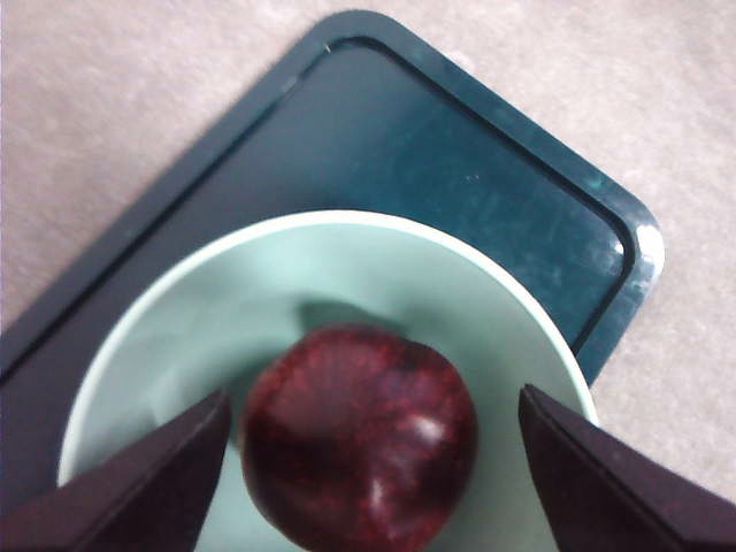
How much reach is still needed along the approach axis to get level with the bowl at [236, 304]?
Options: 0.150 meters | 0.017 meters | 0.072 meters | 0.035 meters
0.035 meters
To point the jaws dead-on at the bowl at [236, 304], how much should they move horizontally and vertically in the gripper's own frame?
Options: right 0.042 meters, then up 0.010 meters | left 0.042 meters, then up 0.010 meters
left 0.042 meters, then up 0.010 meters
